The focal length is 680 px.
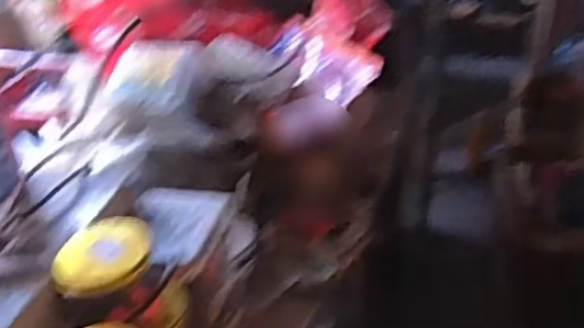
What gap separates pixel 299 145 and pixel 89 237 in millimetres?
393

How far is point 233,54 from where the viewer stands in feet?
3.49

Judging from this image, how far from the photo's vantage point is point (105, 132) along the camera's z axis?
35.26 inches

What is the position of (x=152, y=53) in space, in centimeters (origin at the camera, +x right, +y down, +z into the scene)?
(-20.5, -15.9, 100.5)

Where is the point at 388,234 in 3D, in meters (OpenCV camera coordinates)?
(0.212, 0.159, 1.494)

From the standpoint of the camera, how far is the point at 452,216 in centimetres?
242.8

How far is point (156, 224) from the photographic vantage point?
0.68 metres

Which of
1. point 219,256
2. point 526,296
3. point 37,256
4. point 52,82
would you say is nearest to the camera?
point 37,256

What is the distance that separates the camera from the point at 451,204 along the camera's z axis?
95.69 inches

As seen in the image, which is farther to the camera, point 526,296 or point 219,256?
point 526,296

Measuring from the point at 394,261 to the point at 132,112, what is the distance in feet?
2.56

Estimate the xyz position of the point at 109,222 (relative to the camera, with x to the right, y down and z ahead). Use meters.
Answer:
(-0.174, 0.056, 0.635)

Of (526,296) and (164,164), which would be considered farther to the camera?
(526,296)

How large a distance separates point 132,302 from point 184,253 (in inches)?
2.97

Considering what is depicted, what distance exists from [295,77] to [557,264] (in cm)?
93.3

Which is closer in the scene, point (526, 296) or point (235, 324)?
point (235, 324)

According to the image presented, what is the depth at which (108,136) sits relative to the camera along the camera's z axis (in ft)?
2.91

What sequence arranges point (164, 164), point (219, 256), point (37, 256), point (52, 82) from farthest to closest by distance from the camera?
point (52, 82) > point (164, 164) > point (219, 256) > point (37, 256)

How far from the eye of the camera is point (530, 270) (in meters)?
1.66

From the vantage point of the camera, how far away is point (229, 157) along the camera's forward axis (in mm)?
920

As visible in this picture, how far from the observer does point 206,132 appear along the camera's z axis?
0.92 m

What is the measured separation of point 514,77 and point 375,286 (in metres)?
1.39

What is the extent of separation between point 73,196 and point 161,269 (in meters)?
0.15
